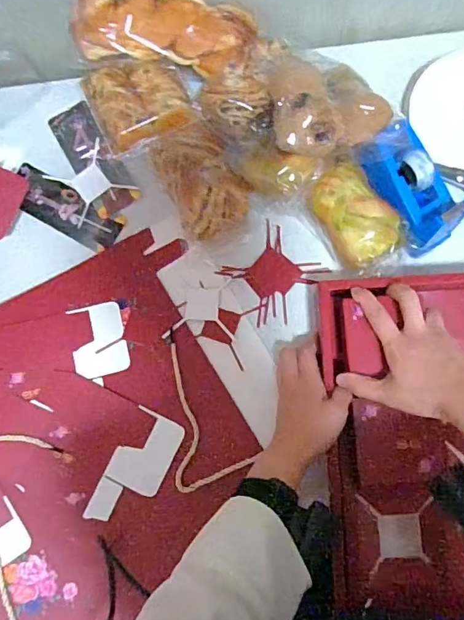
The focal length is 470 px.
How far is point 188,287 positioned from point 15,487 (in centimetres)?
29.3

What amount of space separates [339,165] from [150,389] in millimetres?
337

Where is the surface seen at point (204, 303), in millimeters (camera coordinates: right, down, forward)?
(-32, -8, 559)

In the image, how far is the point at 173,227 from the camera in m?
0.583

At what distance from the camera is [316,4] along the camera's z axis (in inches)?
21.77

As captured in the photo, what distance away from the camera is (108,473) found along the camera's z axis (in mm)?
523

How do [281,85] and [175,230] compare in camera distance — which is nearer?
[281,85]

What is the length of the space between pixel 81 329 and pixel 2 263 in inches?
5.28

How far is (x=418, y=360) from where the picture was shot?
16.94 inches

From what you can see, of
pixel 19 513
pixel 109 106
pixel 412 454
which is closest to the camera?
pixel 412 454

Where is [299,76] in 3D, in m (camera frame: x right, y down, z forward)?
(0.074, -0.255, 0.511)

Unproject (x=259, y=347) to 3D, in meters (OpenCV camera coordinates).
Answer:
(0.032, 0.044, 0.546)

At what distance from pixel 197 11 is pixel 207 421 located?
0.468m

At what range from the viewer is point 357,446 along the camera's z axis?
0.474 meters

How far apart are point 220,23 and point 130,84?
130 mm

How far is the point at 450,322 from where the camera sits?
529 mm

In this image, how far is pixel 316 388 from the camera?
0.469 m

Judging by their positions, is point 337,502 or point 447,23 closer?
point 337,502

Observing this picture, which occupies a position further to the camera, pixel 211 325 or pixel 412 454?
pixel 211 325

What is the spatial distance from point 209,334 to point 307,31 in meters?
0.394

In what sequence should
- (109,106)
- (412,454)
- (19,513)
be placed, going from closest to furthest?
(412,454) → (19,513) → (109,106)

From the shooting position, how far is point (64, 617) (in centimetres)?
49.7

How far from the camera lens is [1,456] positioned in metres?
0.532
